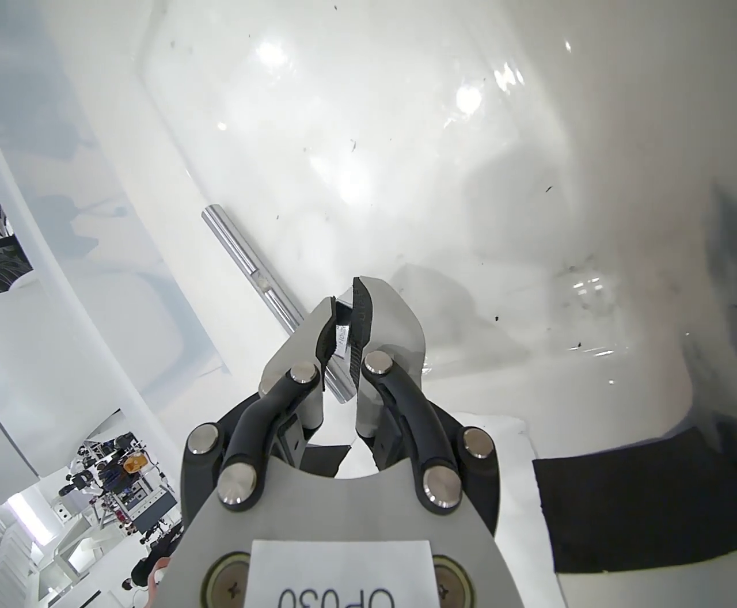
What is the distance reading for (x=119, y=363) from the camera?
1.031ft

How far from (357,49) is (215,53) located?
0.288 feet

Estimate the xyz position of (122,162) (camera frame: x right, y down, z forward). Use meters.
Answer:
(-0.211, -0.122, 0.223)

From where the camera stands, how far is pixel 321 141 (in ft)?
0.392

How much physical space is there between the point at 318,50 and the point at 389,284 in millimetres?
101

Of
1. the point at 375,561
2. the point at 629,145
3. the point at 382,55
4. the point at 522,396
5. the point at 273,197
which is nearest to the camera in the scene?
the point at 375,561

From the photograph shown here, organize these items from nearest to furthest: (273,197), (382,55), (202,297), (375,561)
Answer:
(375,561) < (382,55) < (273,197) < (202,297)

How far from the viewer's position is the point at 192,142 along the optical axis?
0.545 feet

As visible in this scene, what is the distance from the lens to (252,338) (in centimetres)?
22.2

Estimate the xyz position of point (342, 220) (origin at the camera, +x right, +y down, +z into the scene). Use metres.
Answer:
(-0.011, -0.038, 0.131)

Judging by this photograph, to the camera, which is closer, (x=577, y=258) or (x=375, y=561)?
(x=375, y=561)

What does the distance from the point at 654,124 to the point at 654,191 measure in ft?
0.059

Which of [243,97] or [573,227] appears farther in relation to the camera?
[243,97]

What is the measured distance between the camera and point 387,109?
10.0 cm

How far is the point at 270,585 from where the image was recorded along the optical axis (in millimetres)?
45

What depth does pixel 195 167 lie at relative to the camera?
0.571ft

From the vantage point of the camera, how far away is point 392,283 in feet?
0.430

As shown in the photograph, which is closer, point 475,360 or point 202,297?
point 475,360

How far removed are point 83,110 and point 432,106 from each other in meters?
0.335

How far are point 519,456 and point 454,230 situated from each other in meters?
0.113

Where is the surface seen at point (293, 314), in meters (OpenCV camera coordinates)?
(-0.046, 0.008, 0.176)

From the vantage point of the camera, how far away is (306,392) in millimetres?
82
